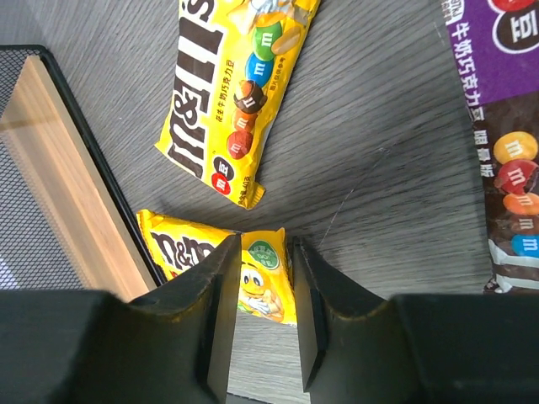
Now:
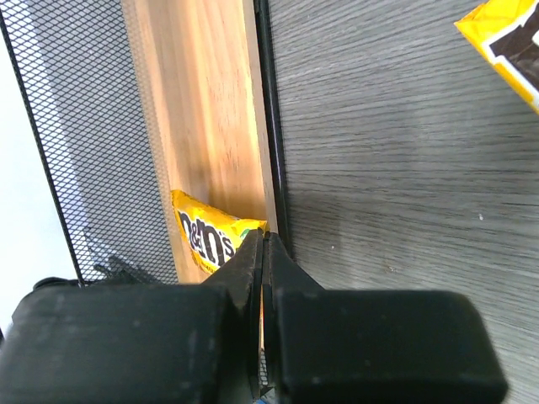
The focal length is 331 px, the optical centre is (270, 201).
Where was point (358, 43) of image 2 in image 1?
[142, 153]
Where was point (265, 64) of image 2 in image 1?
[105, 176]
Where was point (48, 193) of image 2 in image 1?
hidden
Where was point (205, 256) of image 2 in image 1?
hidden
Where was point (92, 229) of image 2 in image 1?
hidden
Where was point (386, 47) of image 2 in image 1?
[154, 153]
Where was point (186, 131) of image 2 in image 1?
[79, 233]
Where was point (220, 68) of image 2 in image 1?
[79, 186]
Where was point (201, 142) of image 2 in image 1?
[90, 238]
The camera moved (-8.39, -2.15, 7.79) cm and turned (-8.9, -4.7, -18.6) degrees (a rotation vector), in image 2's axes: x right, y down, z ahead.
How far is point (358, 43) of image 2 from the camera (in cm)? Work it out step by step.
In image 1: (142, 153)
Lens distortion: small
Corrected for the turn = (142, 153) rotated by (8.9, 4.7, 18.6) degrees = (198, 66)
Disparity in x = 198 - 358 = -160 px
Pixels from centre = 198 - 270 = -72 px
Depth = (focal length * move right - pixels from centre * move ahead) / disparity = (331 * (-8.39) - (-72) * 7.79) / (-160) = (-2777.09 - (-560.88)) / (-160) = -2216.21 / (-160) = 13.9 cm
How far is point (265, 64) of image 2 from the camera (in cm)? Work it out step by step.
In image 1: (105, 176)
Lens distortion: small
Corrected for the turn = (105, 176) rotated by (8.9, 4.7, 18.6) degrees = (157, 78)
Disparity in x = 157 - 265 = -108 px
Pixels from centre = 157 - 270 = -113 px
Depth = (focal length * move right - pixels from centre * move ahead) / disparity = (331 * (-8.39) - (-113) * 7.79) / (-108) = (-2777.09 - (-880.27)) / (-108) = -1896.82 / (-108) = 17.6 cm
